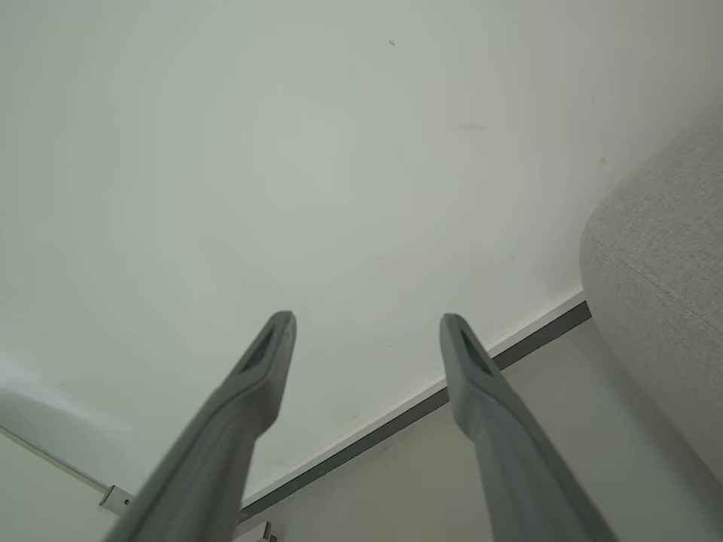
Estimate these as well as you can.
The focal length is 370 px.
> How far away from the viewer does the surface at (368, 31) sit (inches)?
20.6
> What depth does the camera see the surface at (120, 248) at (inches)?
26.6
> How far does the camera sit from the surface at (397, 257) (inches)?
26.1
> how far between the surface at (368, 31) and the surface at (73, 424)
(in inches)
42.6
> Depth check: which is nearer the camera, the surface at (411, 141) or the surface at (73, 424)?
surface at (411, 141)
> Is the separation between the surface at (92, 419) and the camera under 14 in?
no
